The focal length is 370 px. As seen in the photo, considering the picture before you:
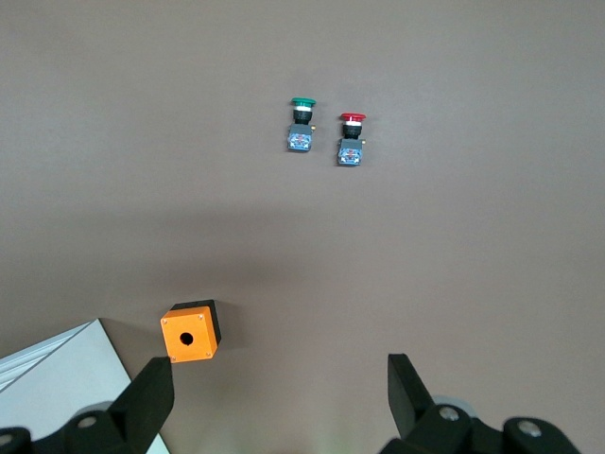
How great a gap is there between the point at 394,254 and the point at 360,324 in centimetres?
13.8

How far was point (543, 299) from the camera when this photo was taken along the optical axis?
0.631m

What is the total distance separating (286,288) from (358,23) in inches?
17.32

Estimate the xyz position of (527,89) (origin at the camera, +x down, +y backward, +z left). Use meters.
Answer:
(-0.218, -0.568, -0.350)

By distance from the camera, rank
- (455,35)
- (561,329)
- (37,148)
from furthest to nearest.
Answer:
1. (561,329)
2. (37,148)
3. (455,35)

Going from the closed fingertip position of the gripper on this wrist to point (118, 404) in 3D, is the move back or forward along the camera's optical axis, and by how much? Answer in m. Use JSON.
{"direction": "back", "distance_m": 0.049}

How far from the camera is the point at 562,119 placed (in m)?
0.575

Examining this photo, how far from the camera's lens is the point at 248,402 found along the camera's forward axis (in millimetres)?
678

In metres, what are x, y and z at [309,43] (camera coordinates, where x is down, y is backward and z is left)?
(-0.284, -0.561, -0.008)

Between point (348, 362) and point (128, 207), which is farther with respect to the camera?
point (348, 362)

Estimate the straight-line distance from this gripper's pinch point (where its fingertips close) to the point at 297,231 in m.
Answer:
0.455

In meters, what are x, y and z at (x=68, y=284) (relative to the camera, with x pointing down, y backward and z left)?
(0.098, -0.639, 0.416)

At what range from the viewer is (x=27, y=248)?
0.628 metres

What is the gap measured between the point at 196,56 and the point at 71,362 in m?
0.507

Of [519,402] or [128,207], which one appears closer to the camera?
[128,207]

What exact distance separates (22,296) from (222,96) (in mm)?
501

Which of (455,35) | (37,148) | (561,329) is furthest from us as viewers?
(561,329)

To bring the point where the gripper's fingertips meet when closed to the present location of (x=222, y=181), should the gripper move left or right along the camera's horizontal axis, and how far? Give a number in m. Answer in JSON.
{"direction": "left", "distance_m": 0.124}

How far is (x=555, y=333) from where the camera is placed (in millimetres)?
642

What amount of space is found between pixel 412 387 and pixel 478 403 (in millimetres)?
677

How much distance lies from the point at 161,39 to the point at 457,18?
17.91 inches

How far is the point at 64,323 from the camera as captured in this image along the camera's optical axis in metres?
0.653

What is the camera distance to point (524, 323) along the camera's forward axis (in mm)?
640

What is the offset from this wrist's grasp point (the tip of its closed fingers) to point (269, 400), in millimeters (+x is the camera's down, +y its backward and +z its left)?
(260, -512, 54)

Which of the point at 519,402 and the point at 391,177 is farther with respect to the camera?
the point at 519,402

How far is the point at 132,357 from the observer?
2.174 ft

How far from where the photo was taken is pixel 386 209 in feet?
1.990
